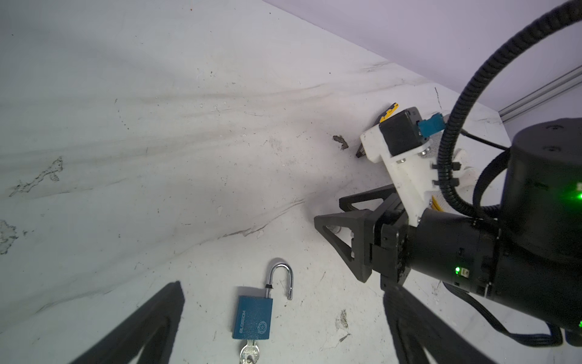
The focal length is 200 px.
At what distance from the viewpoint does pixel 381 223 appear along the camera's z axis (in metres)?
0.187

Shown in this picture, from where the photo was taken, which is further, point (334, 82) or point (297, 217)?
point (334, 82)

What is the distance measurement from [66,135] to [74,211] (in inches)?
3.25

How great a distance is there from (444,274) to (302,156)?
0.690ft

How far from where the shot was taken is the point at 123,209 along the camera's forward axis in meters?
0.213

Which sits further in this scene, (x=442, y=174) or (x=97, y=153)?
(x=97, y=153)

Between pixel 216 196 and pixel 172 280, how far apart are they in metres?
0.092

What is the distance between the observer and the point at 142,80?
0.270m

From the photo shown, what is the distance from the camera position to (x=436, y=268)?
6.68 inches

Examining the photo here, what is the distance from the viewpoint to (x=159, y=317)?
7.8 centimetres

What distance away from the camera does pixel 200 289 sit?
0.695ft

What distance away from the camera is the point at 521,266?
0.136m

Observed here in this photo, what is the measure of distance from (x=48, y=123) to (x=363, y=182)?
0.405 meters

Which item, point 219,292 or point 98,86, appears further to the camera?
point 98,86

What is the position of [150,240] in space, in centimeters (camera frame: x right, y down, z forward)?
(-14.0, 6.0, 21.2)

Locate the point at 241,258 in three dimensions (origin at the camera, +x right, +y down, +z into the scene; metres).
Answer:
(-0.051, 0.085, 0.236)

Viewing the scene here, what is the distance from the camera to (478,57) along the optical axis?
51.4 centimetres
